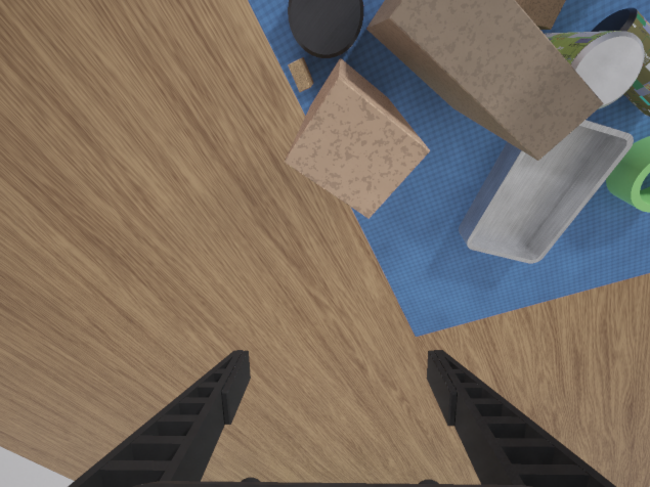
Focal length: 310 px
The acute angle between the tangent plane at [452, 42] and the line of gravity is 90 deg.
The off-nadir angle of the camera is 34 deg.
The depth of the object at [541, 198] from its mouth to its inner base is 1.4 in.
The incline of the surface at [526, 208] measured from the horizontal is 0 deg.
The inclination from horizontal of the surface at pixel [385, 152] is 0 deg.
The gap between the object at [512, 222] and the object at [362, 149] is 7.2 in.
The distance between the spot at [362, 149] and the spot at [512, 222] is 15.7 in.
